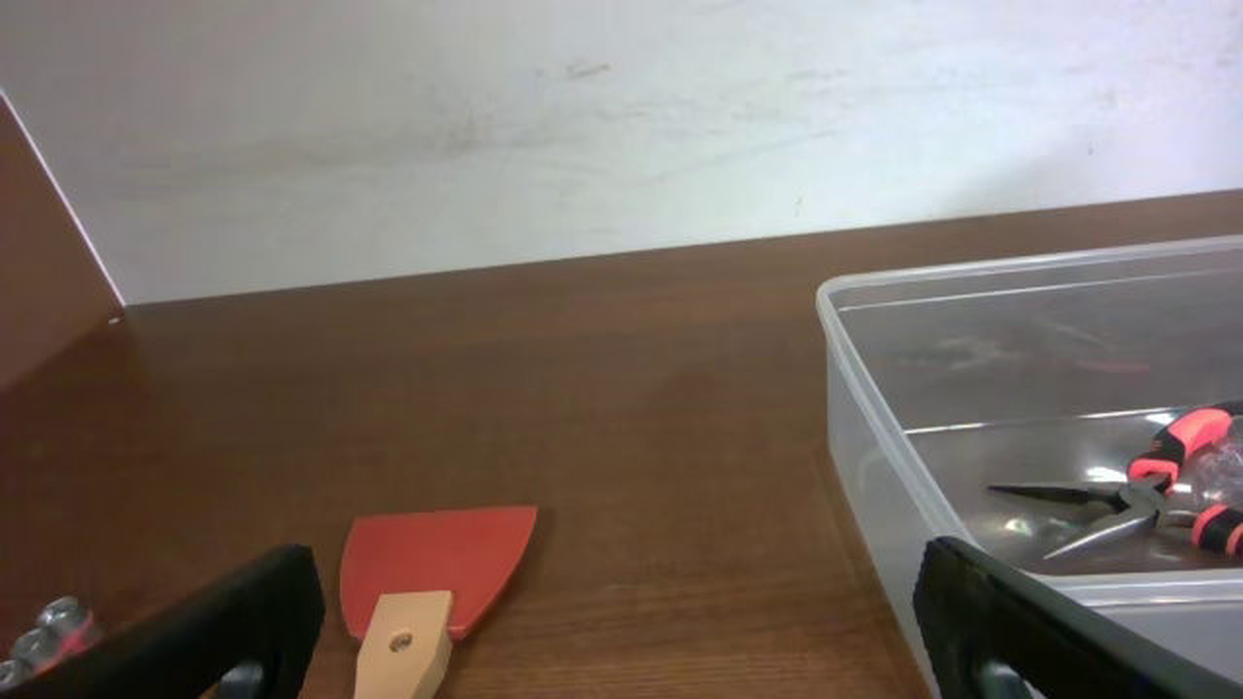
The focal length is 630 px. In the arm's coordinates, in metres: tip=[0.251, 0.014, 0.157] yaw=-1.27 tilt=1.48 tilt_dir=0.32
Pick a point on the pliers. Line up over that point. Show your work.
Pliers: pixel (1146, 503)
Where the gripper would land: below the picture
Offset right in the picture: about 0.218 m
Offset up in the picture: about 0.140 m
Picture right, in the arm's axes = (cos(yaw), sin(yaw)) = (cos(-1.27), sin(-1.27)) = (0.296, -0.955)
Picture up, in the arm's axes = (-sin(yaw), cos(yaw)) = (0.955, 0.296)
Move = offset right * picture right + offset up * picture up = 0.218 * (0.296, -0.955) + 0.140 * (0.955, 0.296) = (0.198, -0.167) m
New position = tip + move = (0.251, 0.014) + (0.198, -0.167) = (0.449, -0.153) m
Distance to move = sqrt(0.198^2 + (-0.167)^2) = 0.259 m
Lined up before moving (within 0.02 m)? 0.259 >= 0.02, so no
